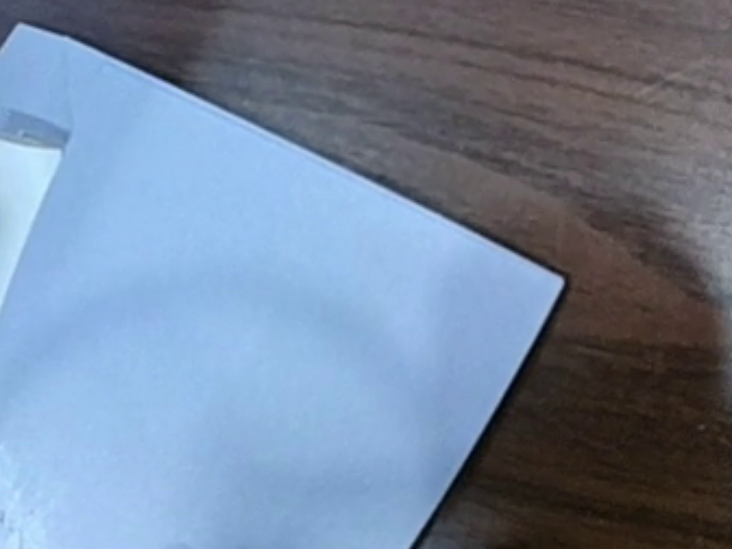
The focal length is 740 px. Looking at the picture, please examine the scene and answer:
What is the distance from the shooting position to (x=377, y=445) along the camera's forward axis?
0.352ft

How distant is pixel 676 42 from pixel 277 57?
6.4cm

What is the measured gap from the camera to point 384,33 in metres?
0.113

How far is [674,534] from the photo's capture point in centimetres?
9.0

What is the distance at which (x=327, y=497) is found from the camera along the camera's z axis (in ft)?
0.359

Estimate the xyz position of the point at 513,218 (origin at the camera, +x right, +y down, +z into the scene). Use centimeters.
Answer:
(2.1, -0.8, 10.3)

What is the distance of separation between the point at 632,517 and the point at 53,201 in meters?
0.118

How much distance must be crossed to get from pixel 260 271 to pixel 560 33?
5.9cm

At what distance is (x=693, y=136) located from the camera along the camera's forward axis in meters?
0.093

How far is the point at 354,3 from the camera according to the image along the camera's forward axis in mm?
115

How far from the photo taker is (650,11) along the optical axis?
0.096 meters

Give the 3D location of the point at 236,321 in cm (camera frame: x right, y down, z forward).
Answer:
(-2.1, 0.8, 11.8)

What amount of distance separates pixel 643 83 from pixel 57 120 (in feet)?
0.363

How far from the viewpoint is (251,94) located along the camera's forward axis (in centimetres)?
12.2

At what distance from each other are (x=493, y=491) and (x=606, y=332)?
0.027 m

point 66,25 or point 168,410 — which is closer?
point 168,410

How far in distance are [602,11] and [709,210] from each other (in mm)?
32

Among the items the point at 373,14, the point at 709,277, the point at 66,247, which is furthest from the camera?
the point at 66,247

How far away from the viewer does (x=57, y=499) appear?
0.129 m

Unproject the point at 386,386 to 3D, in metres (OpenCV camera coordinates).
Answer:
(0.003, 0.016, 0.108)

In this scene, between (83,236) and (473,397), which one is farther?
(83,236)

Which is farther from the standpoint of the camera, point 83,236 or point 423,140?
point 83,236

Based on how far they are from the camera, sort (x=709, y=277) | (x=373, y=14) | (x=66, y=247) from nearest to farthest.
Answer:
(x=709, y=277), (x=373, y=14), (x=66, y=247)
